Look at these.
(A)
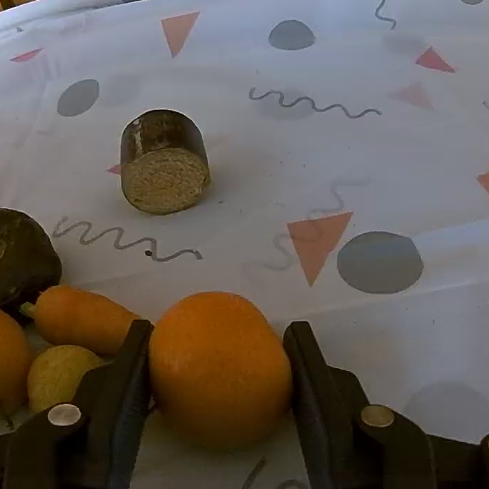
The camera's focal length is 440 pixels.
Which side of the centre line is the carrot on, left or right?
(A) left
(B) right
(A)

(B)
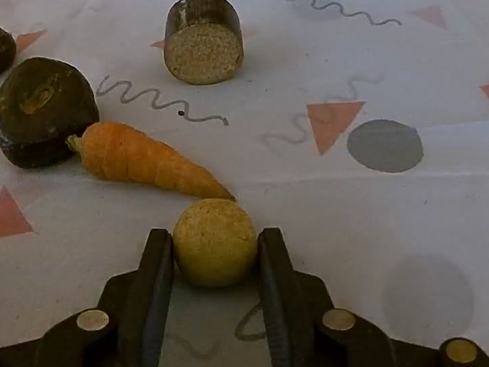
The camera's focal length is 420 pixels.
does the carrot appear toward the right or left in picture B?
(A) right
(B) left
(B)

